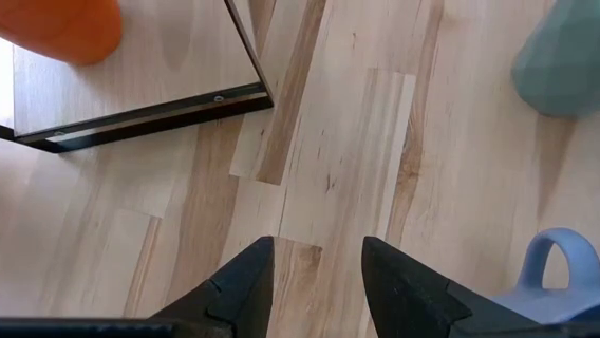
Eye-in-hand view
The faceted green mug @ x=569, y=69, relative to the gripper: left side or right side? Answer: In this image, the faceted green mug @ x=569, y=69 sits on the gripper's right.
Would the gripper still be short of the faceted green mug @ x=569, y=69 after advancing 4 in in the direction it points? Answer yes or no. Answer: Yes.
